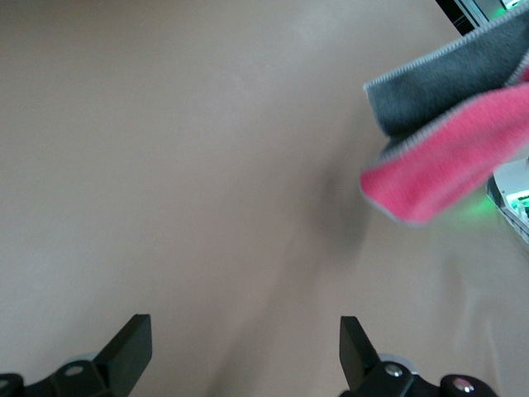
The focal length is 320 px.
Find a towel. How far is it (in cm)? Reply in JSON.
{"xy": [436, 165], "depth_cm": 27.4}
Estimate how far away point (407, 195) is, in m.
0.29
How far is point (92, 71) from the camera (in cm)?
36.3
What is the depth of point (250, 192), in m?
0.42
